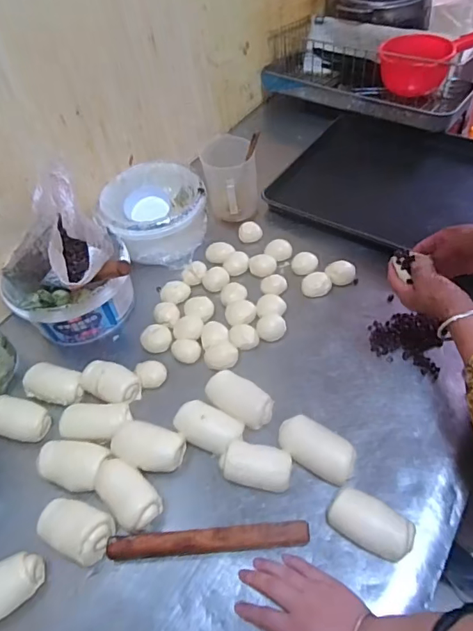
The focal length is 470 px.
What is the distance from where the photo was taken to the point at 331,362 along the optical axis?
2.431 feet

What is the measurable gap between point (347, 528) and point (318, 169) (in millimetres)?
786

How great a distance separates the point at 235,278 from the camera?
88.0 cm

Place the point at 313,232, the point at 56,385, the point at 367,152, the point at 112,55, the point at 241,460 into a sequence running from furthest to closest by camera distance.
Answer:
the point at 367,152 > the point at 313,232 > the point at 112,55 > the point at 56,385 > the point at 241,460

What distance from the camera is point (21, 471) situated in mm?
704

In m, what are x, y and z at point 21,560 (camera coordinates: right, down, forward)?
(-0.249, 0.283, 0.579)

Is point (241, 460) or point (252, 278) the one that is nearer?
point (241, 460)

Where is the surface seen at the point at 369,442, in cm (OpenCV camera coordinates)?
(18.6, 17.3, 65.5)

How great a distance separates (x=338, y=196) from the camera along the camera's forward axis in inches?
41.18

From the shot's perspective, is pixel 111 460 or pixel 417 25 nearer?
pixel 111 460

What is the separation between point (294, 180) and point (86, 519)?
0.79 meters

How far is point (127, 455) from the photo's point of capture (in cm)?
65.4

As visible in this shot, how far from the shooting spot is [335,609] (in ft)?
1.67

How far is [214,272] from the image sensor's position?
0.87 m

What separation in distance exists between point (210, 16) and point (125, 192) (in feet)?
1.42

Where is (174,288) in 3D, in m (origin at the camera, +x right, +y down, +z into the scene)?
(-0.110, -0.051, 0.856)

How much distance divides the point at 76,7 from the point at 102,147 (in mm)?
229

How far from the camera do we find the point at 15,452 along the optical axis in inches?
28.23

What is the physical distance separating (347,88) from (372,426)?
857 mm

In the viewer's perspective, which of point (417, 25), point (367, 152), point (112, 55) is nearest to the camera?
point (112, 55)

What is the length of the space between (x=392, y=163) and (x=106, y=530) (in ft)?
3.10

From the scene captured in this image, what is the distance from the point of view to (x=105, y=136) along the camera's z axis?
89.3 cm

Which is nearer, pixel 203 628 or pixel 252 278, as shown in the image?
pixel 203 628
